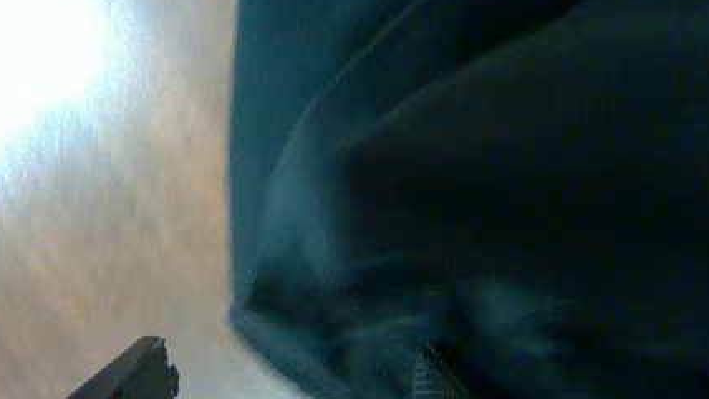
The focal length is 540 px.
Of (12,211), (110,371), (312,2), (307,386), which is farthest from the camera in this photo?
(12,211)

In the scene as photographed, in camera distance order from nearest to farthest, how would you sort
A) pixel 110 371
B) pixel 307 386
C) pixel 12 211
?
pixel 110 371 < pixel 307 386 < pixel 12 211

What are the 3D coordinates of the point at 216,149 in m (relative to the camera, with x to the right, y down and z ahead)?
(-0.057, -0.020, 0.214)

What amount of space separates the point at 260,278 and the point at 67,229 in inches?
3.85

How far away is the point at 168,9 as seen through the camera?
20.9cm

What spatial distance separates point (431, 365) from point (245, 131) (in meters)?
0.137

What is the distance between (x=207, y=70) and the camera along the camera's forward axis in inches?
8.25

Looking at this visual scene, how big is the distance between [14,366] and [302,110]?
0.193 meters

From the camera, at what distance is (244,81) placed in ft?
0.668

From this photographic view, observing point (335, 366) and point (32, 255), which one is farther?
point (32, 255)

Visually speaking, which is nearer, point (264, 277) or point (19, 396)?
point (264, 277)

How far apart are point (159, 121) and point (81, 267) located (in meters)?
0.078

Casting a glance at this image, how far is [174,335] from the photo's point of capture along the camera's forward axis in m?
0.229

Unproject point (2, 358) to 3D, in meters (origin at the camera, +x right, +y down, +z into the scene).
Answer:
(-0.173, 0.079, 0.249)

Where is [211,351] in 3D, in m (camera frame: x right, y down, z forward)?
(-0.061, 0.065, 0.226)

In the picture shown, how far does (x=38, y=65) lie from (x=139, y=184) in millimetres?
73

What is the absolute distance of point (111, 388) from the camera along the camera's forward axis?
0.228 ft

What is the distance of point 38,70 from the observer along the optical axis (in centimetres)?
22.4

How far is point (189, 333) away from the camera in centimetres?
22.7

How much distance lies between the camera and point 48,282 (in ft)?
0.780

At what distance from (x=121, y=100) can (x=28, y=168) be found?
0.060 metres

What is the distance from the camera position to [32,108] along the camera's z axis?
227 millimetres
